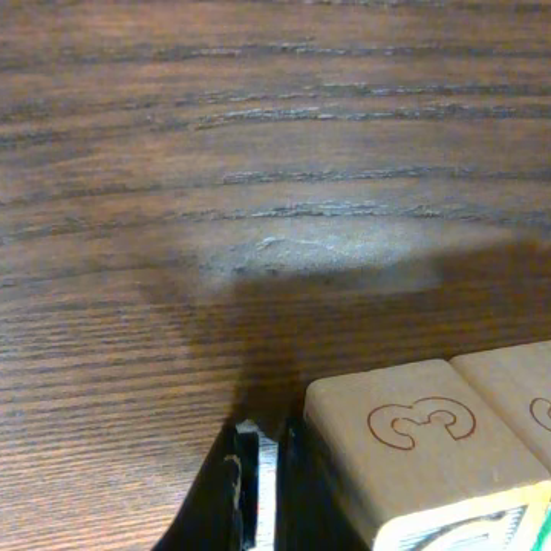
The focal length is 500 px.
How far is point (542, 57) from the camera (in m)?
0.074
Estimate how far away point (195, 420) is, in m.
0.092
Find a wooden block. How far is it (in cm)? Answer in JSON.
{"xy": [443, 484], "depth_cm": 7.4}
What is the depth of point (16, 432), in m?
0.084
